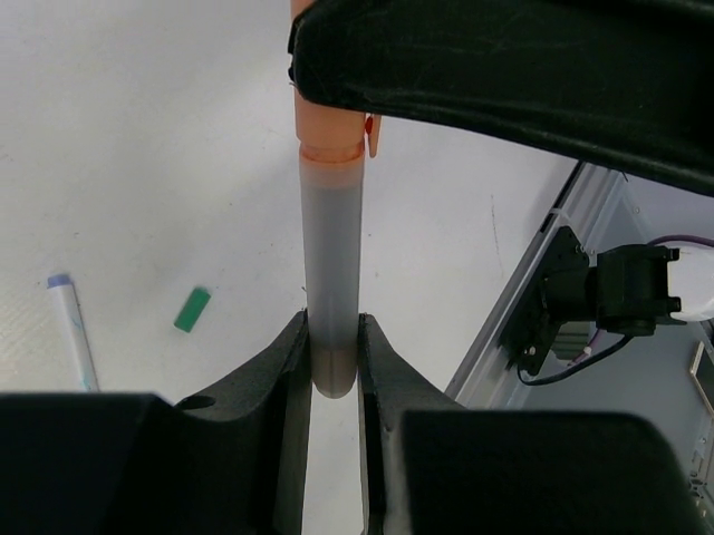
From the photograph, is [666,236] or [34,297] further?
[666,236]

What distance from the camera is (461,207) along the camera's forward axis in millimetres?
473

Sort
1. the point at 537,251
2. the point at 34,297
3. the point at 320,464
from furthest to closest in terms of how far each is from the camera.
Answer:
1. the point at 537,251
2. the point at 320,464
3. the point at 34,297

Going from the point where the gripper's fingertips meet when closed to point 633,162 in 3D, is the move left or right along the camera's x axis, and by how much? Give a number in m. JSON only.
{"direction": "right", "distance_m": 0.051}

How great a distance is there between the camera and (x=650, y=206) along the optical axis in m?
0.688

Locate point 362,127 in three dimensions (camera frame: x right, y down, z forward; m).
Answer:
(0.001, -0.030, 0.090)

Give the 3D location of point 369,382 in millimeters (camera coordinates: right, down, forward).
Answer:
(3, 23, 88)

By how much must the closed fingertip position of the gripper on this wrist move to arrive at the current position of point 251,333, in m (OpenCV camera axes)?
(-0.074, 0.031, 0.185)

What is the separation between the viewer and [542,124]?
0.235 ft

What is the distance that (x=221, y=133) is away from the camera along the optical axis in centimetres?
33.6

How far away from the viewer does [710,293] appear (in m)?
0.370

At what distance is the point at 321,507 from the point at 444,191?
32.2 centimetres

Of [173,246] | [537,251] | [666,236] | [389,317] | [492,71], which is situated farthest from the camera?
[666,236]

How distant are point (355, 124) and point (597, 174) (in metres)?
0.657

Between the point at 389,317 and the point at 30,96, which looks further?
the point at 389,317

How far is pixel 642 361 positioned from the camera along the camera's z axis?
656 mm

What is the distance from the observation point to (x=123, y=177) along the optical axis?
29.6 centimetres

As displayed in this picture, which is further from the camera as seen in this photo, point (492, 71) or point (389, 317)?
point (389, 317)

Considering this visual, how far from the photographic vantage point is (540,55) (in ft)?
0.221

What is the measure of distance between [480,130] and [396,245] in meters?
0.346

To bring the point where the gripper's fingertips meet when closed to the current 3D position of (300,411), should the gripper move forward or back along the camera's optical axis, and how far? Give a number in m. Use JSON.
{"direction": "back", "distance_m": 0.050}

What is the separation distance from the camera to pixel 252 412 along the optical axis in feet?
0.214

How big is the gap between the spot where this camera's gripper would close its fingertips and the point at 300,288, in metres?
0.215

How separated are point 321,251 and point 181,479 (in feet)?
0.227

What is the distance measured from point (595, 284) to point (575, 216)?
0.528 feet

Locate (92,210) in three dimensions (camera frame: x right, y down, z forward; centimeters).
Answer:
(-17.3, -4.0, 28.4)

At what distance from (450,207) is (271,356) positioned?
39.2cm
